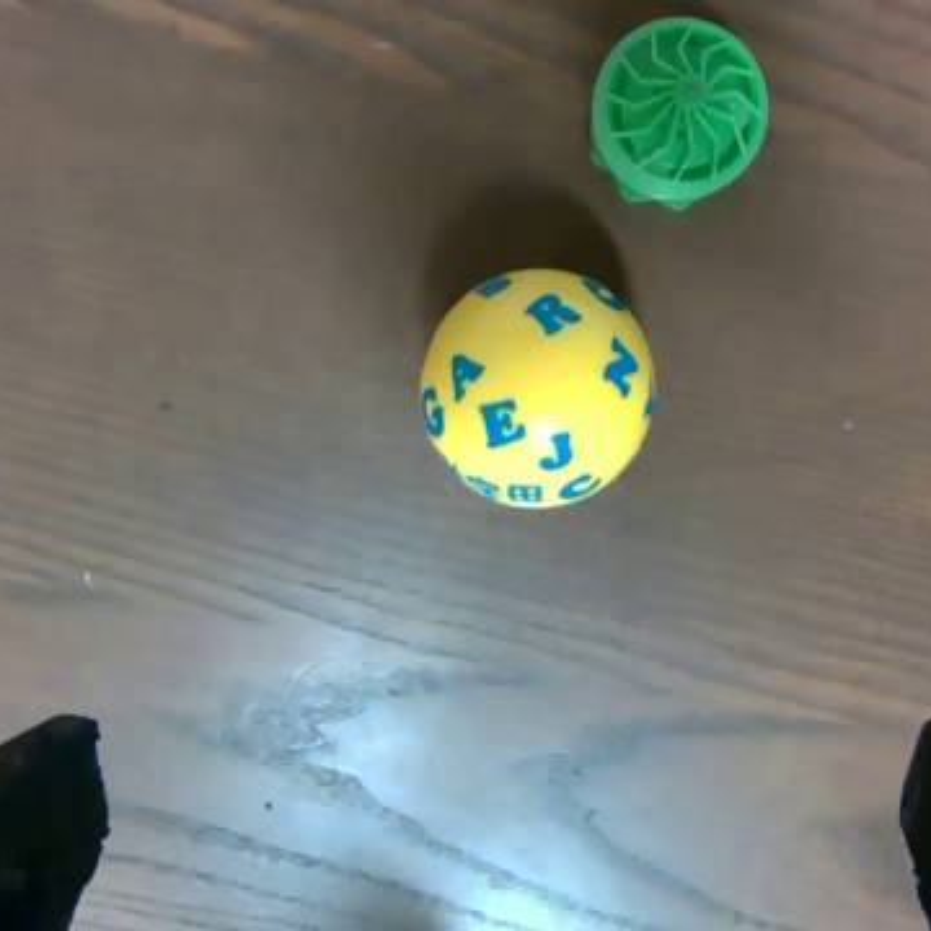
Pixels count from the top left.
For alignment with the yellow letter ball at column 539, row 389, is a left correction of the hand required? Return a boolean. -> false
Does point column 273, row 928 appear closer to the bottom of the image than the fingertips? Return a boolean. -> true
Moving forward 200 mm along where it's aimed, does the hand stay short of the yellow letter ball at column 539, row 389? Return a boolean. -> false
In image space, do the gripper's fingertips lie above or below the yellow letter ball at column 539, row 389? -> below
